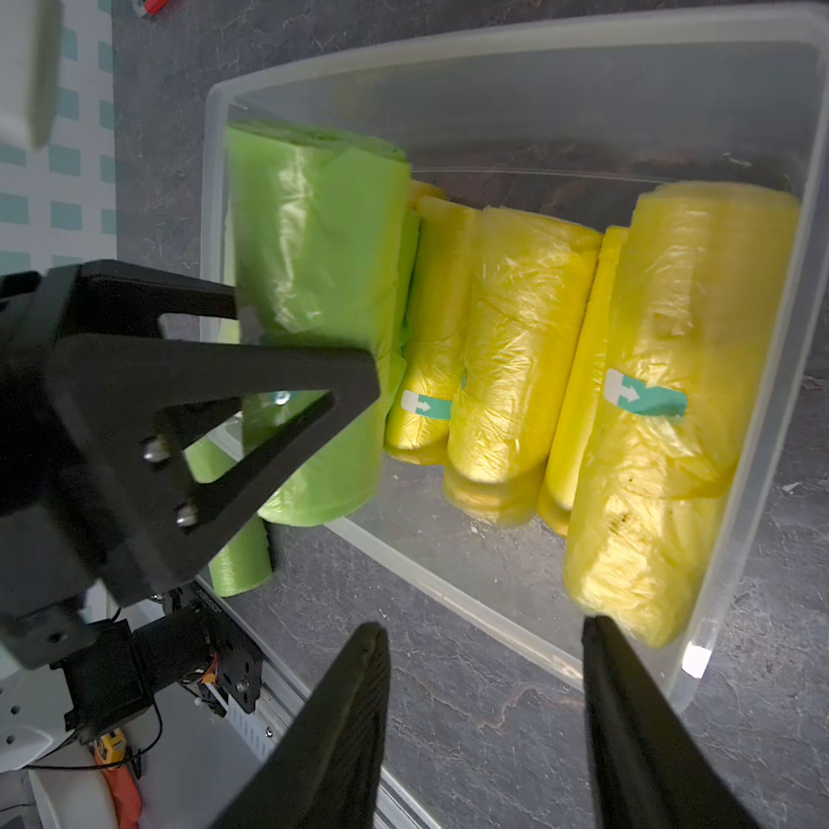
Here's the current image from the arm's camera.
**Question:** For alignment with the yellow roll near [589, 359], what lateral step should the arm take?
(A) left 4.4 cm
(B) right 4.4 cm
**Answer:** (B) right 4.4 cm

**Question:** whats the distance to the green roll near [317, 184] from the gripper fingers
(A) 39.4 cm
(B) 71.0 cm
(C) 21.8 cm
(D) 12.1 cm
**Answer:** (D) 12.1 cm

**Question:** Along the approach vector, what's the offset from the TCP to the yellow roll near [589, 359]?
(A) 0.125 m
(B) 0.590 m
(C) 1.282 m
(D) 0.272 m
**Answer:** (A) 0.125 m

